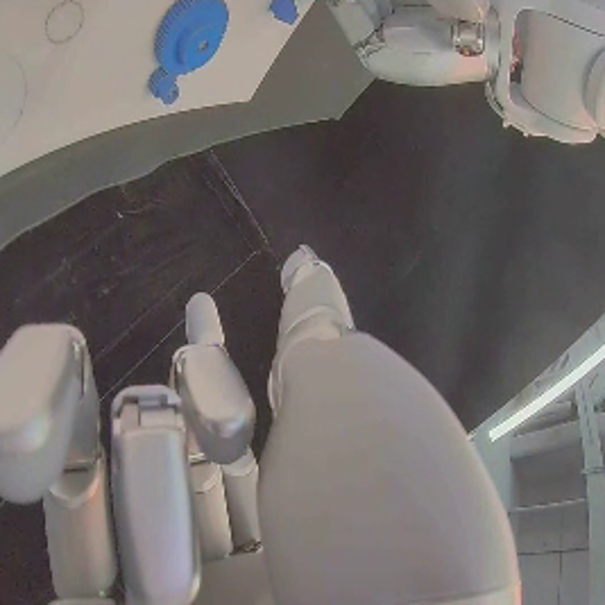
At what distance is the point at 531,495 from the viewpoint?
2140 millimetres

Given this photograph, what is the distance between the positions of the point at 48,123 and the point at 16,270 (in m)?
0.585

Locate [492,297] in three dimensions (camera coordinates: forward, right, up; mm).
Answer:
(851, 587, 29)

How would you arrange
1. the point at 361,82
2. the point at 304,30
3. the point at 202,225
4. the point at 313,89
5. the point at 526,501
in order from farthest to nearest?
the point at 526,501
the point at 202,225
the point at 361,82
the point at 313,89
the point at 304,30

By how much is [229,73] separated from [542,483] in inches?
127.30

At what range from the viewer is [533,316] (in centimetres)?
83.4

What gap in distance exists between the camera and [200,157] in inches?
33.80

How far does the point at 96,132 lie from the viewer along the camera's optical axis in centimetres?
20.2

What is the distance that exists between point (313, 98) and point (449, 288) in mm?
614

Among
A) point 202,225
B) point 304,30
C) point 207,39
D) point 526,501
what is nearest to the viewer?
point 207,39

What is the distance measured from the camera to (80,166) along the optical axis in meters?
0.213

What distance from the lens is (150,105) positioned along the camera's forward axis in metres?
0.232

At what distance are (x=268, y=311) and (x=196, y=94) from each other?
66.1cm

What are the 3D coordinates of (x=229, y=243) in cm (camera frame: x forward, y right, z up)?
(87.8, -20.9, 14.0)

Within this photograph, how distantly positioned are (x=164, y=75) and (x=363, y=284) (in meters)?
0.776

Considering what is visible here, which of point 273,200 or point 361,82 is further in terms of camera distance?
point 273,200

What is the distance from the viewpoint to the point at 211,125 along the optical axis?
13.35 inches

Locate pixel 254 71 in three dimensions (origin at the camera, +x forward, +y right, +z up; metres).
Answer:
(0.315, -0.050, 0.211)

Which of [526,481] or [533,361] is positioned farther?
[526,481]

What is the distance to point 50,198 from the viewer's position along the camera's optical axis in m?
0.205

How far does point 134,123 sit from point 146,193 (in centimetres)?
58.2

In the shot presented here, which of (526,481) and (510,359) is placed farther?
(526,481)

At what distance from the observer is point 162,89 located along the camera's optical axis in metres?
0.210
